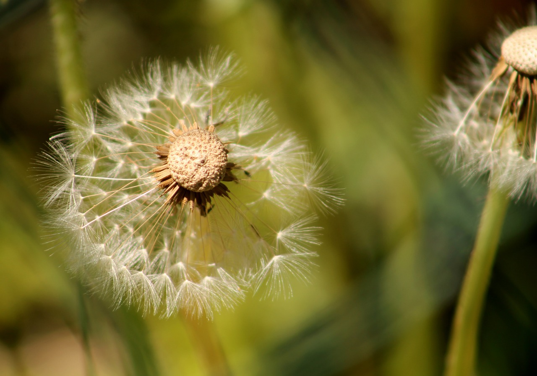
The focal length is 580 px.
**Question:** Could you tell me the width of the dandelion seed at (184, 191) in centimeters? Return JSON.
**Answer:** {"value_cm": 3.9}

